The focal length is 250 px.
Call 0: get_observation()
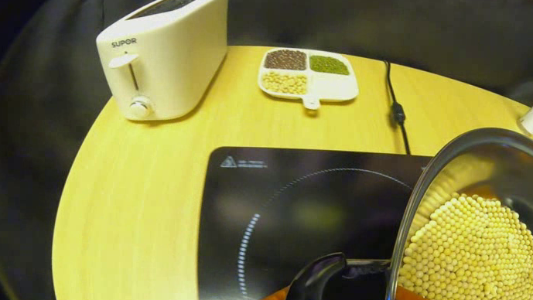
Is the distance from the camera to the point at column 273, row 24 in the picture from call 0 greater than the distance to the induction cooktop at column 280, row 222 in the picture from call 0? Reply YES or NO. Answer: YES.
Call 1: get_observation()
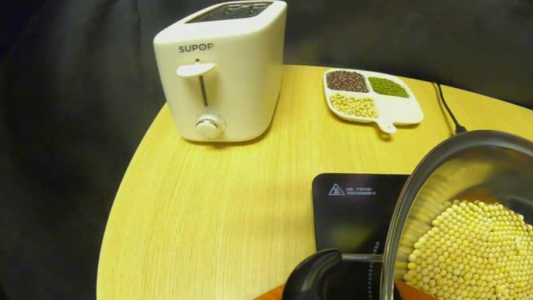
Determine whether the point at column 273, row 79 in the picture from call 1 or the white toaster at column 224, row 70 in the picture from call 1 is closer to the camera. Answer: The white toaster at column 224, row 70 in the picture from call 1.
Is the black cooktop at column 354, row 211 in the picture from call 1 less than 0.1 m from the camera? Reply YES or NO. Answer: NO.
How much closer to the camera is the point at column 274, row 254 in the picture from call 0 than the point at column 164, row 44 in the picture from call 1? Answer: 0.032 m.
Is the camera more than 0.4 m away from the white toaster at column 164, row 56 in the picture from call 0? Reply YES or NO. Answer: NO.
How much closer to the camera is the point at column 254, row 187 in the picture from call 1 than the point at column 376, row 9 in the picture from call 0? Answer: 0.088 m.
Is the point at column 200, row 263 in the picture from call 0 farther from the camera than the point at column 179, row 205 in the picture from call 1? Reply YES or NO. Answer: NO.
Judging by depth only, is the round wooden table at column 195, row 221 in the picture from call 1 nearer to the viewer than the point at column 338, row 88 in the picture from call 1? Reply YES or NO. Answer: YES.
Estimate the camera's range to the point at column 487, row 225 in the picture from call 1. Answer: 0.137 m.
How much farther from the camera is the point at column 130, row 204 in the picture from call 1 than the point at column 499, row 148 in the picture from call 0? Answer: 0.135 m.
